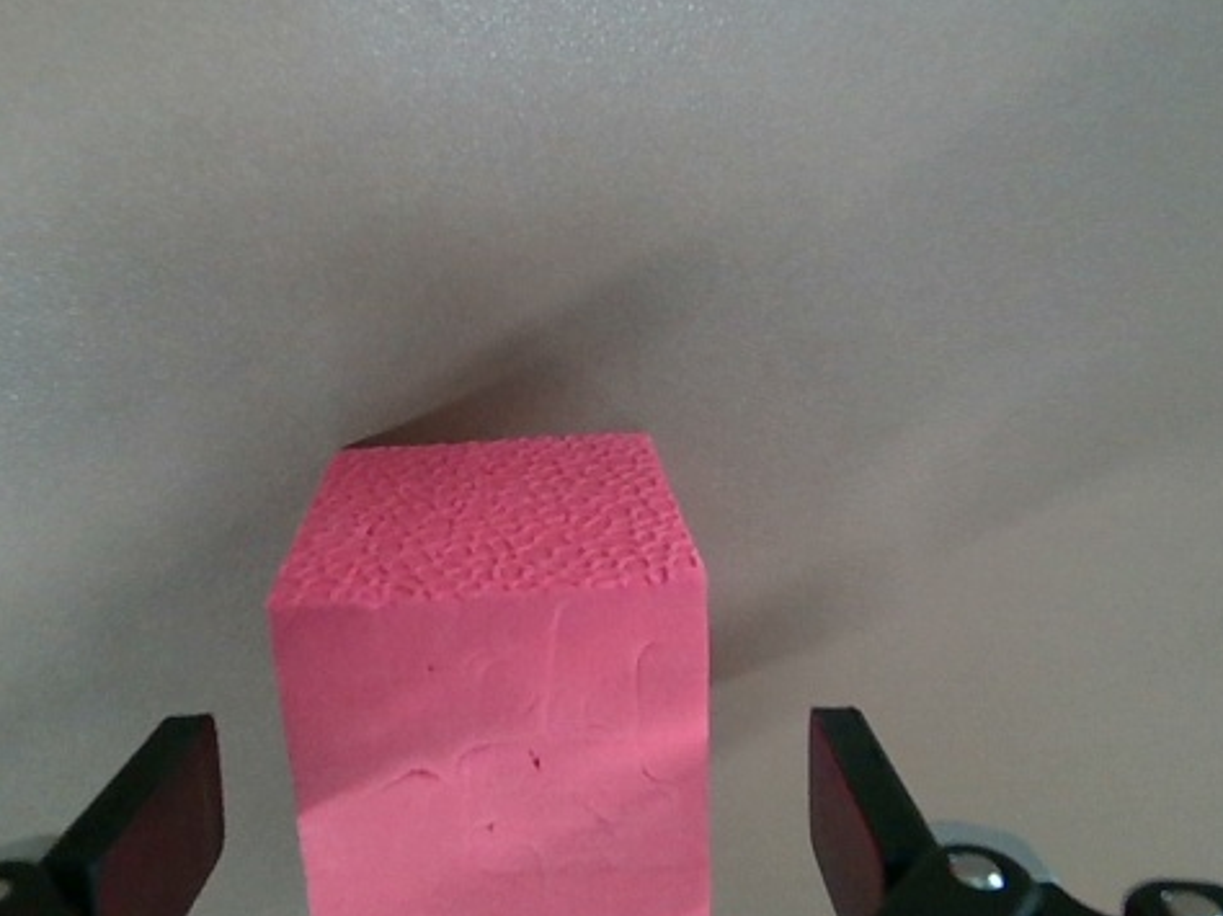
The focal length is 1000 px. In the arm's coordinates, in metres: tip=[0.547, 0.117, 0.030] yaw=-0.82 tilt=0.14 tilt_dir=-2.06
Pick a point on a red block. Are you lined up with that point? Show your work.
Red block: pixel (496, 723)
Where the gripper would land: (515, 728)
Offset right in the picture ≈ -0.002 m
Offset up in the picture ≈ 0.015 m
Picture right, in the arm's axes = (cos(yaw), sin(yaw)) = (cos(-0.82), sin(-0.82)) = (0.682, -0.731)
Picture up, in the arm's axes = (-sin(yaw), cos(yaw)) = (0.731, 0.682)
Move = offset right × picture right + offset up × picture up = -0.002 × (0.682, -0.731) + 0.015 × (0.731, 0.682) = (0.010, 0.012) m
Goal = tip + move = (0.547, 0.117) + (0.010, 0.012) = (0.557, 0.129) m
Length of the move = √(0.010² + 0.012²) = 0.016 m
Lined up (within 0.02 m)? 0.016 < 0.02, so yes
